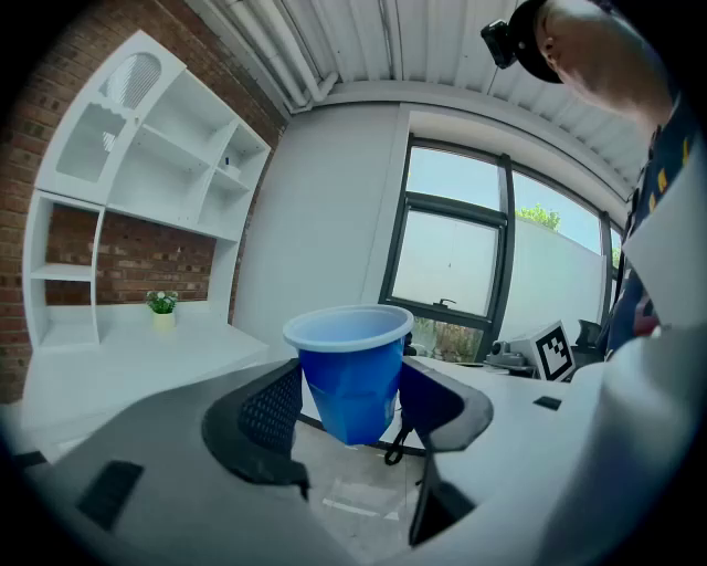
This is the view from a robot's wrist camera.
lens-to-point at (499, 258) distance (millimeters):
1065
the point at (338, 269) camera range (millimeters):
1057
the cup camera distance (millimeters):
83
